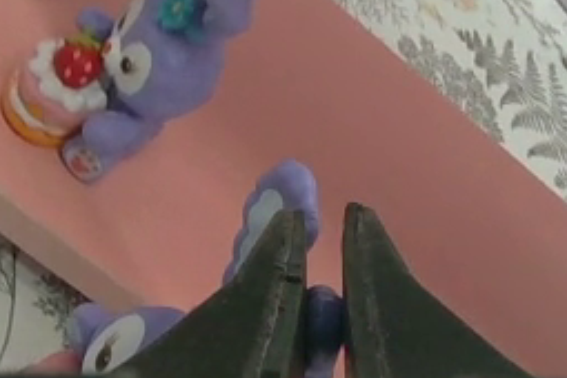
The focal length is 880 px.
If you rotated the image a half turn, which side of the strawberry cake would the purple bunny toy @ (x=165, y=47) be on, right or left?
Left
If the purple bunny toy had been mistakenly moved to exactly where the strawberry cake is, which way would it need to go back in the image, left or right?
Right
